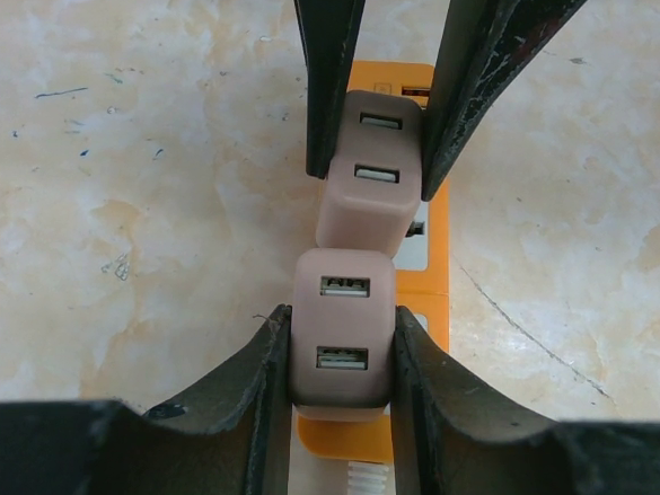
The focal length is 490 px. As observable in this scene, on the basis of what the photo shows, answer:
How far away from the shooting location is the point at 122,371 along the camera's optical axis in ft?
0.617

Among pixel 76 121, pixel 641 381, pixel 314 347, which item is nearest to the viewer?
pixel 314 347

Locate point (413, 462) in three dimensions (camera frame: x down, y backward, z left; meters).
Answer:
(0.036, -0.081, -0.014)

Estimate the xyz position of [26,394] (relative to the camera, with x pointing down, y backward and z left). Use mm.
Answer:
(56, -185, 115)

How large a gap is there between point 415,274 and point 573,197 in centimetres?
10.0

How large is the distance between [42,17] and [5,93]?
5.0cm

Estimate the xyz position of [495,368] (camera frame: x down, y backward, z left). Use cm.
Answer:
(4.8, -18.9, -6.5)

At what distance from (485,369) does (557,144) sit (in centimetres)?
11.6

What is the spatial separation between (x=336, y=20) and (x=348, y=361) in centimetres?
7.5

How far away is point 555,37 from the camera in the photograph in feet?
0.844

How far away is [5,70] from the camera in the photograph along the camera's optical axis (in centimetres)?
24.5

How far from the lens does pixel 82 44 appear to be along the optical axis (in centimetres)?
25.2

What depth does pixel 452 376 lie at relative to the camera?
9.1cm

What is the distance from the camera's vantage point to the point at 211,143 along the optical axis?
0.229 metres

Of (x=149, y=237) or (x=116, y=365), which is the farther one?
(x=149, y=237)

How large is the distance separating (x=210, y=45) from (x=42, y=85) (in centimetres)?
8.4

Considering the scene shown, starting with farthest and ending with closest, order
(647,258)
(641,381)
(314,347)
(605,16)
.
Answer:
1. (605,16)
2. (647,258)
3. (641,381)
4. (314,347)

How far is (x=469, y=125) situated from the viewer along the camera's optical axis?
0.120 metres

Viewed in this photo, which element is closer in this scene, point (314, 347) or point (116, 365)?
point (314, 347)

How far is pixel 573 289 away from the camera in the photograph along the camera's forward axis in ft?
0.663

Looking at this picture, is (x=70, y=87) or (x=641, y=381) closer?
(x=641, y=381)

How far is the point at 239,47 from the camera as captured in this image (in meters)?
0.252

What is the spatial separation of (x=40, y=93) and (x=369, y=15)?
171 millimetres
